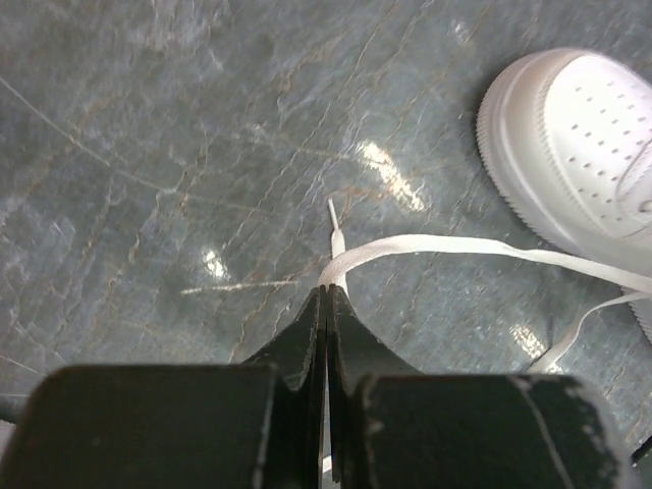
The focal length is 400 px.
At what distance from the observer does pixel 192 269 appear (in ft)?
0.742

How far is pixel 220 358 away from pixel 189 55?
170 mm

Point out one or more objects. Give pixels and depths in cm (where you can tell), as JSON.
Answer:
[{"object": "shoe", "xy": [587, 142], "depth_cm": 19.6}, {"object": "flat white lace", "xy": [439, 245]}]

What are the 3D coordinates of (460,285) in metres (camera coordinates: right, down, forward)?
(0.084, 0.026, 0.260)

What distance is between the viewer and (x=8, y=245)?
20.6 cm

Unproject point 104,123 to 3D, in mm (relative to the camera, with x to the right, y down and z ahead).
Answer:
(-118, -63, 205)

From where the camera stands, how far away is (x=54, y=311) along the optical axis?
8.51 inches

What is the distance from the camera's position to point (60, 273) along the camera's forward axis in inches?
8.41

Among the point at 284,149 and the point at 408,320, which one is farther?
the point at 408,320

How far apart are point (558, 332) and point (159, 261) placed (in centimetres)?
26.9

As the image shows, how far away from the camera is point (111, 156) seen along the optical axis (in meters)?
0.209

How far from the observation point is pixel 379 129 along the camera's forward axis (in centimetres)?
23.3

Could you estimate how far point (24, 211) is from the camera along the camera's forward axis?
20.5 centimetres

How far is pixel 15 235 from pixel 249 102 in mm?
141

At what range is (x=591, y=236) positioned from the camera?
0.222 meters

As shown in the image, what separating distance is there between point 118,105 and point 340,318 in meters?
0.174

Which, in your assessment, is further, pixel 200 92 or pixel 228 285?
pixel 228 285
